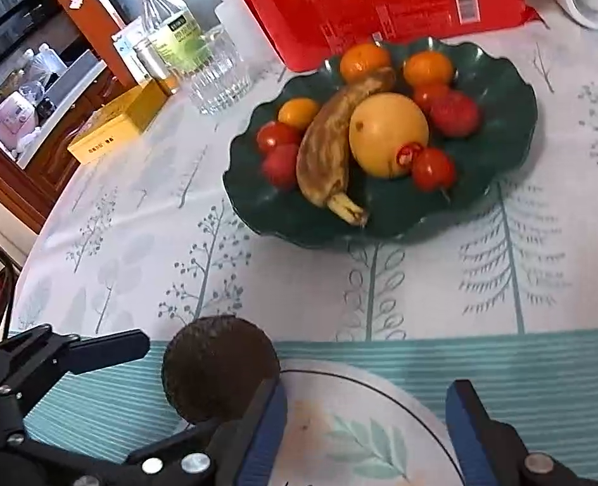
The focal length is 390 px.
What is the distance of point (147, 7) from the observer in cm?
47.1

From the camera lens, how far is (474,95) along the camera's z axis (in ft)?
0.861

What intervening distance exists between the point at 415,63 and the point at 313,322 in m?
0.217

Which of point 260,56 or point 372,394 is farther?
point 260,56

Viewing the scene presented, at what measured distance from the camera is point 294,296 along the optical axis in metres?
0.238

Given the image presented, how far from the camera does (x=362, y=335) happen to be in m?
0.202

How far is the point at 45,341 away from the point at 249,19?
435 millimetres

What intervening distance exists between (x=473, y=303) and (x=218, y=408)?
13.9 centimetres

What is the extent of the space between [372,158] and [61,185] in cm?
145.4

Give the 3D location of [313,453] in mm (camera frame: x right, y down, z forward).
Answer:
(4, 105, 174)

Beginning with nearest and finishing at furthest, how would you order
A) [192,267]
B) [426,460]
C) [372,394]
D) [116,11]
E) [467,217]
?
[426,460]
[372,394]
[467,217]
[192,267]
[116,11]

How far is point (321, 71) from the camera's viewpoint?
357 mm

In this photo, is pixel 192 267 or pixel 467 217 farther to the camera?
pixel 192 267

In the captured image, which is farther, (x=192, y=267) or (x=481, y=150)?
(x=192, y=267)

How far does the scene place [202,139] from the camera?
42.6cm

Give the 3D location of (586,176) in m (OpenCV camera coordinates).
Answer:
(0.177, -0.048, 0.192)

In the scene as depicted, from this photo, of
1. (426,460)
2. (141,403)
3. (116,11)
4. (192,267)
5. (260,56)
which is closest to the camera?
(426,460)

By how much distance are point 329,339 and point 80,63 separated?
181.5 centimetres

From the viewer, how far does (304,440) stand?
0.181m

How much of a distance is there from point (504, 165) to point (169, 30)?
0.502 metres

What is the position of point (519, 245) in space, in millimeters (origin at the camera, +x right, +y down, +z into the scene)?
(121, -1, 189)

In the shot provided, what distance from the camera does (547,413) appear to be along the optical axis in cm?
13.5

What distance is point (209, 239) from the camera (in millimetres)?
308
